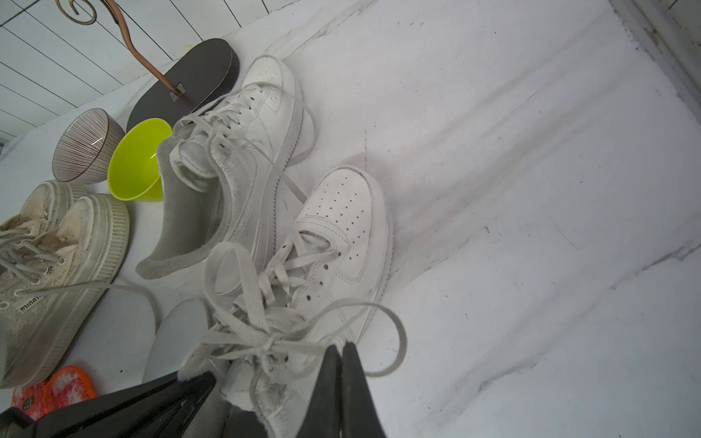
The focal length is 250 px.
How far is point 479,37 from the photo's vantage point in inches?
11.48

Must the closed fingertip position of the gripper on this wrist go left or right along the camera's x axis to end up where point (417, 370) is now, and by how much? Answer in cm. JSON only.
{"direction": "right", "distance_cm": 6.7}

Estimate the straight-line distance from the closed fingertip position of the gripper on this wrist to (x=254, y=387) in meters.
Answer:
0.094

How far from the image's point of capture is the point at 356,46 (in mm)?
344

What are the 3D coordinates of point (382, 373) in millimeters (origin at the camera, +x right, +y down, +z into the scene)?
(38, 130, 222)

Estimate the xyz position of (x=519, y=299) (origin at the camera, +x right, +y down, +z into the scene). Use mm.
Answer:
(152, 64, 209)

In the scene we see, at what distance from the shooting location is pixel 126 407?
14.2 centimetres

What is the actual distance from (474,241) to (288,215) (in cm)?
20.2

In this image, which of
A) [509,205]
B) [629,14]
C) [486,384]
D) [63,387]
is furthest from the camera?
[63,387]

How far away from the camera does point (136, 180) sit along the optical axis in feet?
1.183

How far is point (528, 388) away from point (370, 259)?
6.01 inches

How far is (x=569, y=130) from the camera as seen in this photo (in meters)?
0.234

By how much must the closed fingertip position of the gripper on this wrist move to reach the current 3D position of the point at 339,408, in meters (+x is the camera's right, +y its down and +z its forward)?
(-0.001, -0.002, -0.027)

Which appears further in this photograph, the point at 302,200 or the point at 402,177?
the point at 302,200

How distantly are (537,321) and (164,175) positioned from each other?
0.346 metres

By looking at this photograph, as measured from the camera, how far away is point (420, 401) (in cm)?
20.8

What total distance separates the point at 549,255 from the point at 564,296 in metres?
0.032

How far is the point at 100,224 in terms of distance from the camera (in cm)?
32.8

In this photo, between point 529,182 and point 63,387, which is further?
point 63,387

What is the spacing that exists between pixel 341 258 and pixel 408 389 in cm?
12.2

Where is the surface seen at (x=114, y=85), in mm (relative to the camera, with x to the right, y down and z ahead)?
(-449, -249, 487)

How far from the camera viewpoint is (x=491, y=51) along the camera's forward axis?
28.1 centimetres

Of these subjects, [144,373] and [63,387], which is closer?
[144,373]

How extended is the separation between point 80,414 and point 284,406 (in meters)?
0.111

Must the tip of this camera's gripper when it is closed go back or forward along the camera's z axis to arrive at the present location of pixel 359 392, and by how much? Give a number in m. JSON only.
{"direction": "back", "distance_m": 0.025}

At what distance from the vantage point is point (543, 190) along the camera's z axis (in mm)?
227

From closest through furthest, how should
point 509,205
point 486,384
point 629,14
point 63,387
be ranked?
point 486,384
point 509,205
point 629,14
point 63,387
